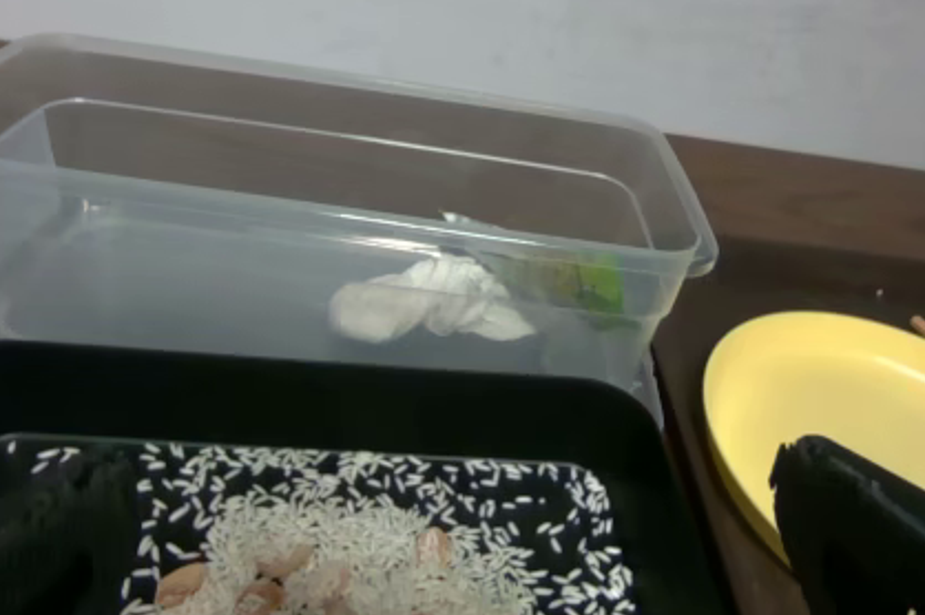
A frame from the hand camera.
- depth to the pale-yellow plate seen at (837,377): 36.1 cm.
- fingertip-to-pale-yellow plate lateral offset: 19.5 cm right.
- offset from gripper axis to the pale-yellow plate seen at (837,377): 19.5 cm right, 15.6 cm down.
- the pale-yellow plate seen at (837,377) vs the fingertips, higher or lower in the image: Higher.
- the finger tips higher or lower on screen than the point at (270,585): Higher.
